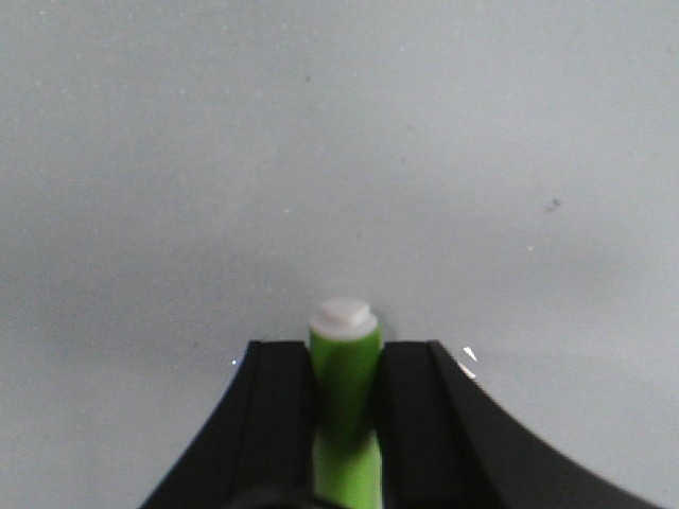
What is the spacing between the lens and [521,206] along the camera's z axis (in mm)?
120

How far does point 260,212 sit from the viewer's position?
120 mm

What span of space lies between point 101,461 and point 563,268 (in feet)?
0.404

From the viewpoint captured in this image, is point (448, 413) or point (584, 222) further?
point (584, 222)

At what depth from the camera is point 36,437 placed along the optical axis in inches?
5.19

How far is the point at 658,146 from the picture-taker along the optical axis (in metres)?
0.117

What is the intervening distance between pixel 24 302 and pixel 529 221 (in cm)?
11.9

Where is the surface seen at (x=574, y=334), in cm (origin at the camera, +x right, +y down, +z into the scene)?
(5.7, 2.2, 12.6)

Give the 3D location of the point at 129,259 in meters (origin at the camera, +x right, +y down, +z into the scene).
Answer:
(-0.048, 0.004, 0.122)

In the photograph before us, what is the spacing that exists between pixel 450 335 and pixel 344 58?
6.8cm

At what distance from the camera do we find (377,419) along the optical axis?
0.360 ft

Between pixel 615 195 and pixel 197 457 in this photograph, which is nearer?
pixel 197 457

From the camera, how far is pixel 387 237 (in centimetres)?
12.1

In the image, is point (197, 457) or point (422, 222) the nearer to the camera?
point (197, 457)

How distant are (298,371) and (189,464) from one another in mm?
28

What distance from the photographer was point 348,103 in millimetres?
115

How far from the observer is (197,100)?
0.376ft

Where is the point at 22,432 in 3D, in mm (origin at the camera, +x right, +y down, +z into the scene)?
(-78, 47, 131)

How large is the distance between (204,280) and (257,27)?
0.058 meters

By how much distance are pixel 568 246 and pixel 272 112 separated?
0.074m

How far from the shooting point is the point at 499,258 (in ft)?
0.401
